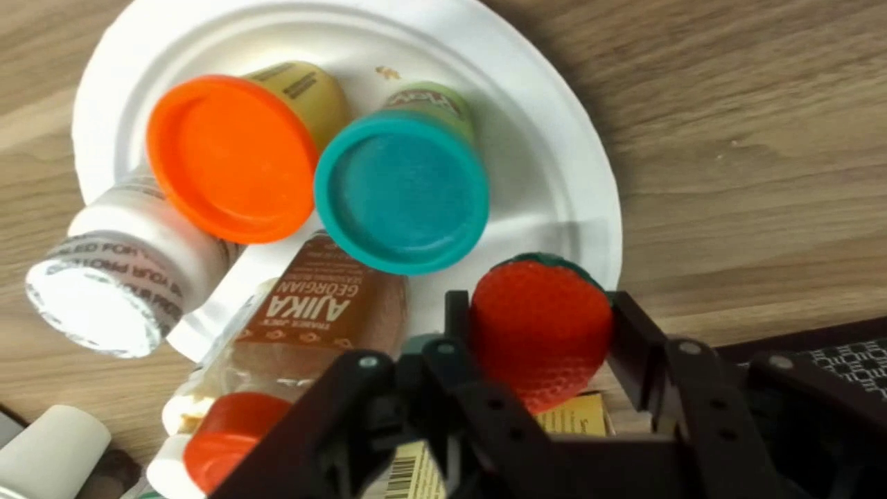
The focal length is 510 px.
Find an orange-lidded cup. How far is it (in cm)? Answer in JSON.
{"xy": [241, 129], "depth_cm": 14.3}
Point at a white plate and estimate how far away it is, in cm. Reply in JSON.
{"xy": [441, 40], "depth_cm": 15.6}
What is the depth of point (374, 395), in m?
0.109
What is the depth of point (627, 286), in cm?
21.7
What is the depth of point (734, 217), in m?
0.192
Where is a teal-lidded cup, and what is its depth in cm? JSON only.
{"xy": [402, 186], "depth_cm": 14.4}
